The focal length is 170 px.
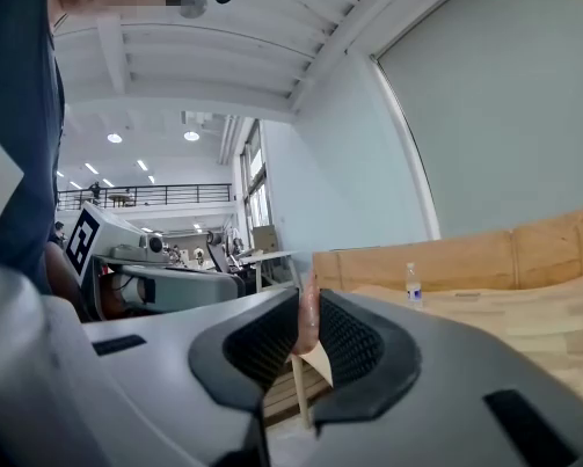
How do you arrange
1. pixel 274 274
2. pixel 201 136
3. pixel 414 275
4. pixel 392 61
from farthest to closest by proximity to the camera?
pixel 201 136, pixel 274 274, pixel 392 61, pixel 414 275

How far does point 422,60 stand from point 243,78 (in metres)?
1.773

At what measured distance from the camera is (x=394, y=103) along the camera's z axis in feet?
3.175

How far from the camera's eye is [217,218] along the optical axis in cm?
681.0

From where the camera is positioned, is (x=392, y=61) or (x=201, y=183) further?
(x=201, y=183)

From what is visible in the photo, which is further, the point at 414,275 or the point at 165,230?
the point at 165,230

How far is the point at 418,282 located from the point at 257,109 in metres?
2.146

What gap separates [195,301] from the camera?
125mm

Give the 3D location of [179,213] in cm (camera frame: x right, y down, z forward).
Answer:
(-427.0, -63.1, 614.0)

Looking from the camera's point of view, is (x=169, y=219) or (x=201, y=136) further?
(x=169, y=219)

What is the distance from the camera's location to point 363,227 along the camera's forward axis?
1.293 meters

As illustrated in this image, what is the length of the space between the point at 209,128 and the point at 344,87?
567.1cm

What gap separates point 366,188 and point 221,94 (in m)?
1.781

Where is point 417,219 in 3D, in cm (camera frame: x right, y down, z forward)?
(75.1, -6.3, 88.5)

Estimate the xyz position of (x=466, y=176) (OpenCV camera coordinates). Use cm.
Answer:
(102.2, -29.9, 69.3)

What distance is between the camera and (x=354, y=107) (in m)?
1.157

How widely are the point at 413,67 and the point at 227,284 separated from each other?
5.465ft

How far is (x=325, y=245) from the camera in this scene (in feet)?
5.830

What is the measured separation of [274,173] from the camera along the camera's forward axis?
9.204ft

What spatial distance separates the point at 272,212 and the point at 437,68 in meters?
2.811

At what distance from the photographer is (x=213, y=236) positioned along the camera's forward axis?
7.055ft

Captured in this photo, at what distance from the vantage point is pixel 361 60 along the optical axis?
0.963 metres

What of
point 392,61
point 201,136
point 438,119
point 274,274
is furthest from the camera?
point 201,136
